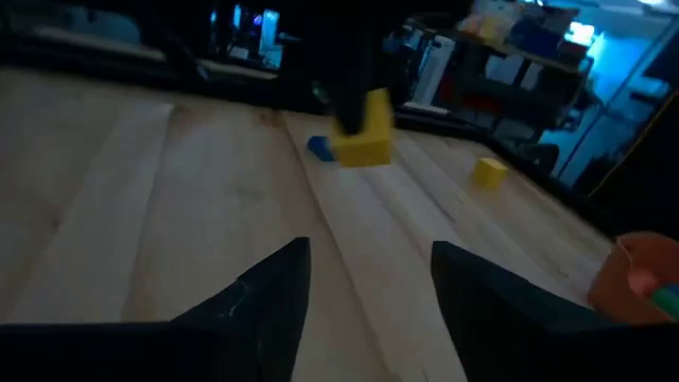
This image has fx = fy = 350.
Can you confirm the jaws are lined up with the blue block at pixel (316,144) to within 3 centimeters?
No
Approach-axis distance from fingertips to the yellow cube at pixel (489,174), please. Tell me briefly.
35.0 centimeters in the pointing direction.
Is the yellow cube at pixel (489,174) left or right of the gripper, and by how much? Answer in a sentence.
It comes to 18.6 centimeters right.
distance camera the blue block at pixel (316,144)
Tell me briefly.
40.9 centimeters, roughly.
